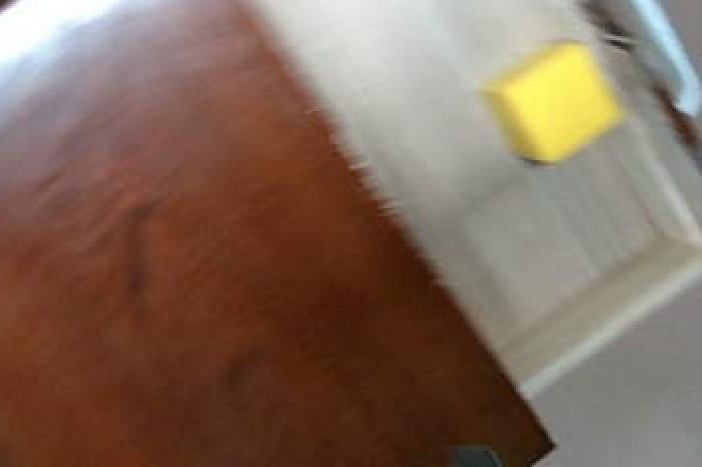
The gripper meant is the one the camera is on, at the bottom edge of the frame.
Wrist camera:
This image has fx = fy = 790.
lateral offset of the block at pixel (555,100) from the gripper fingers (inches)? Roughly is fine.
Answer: right 7 in
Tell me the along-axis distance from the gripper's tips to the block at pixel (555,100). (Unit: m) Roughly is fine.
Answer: 0.28 m
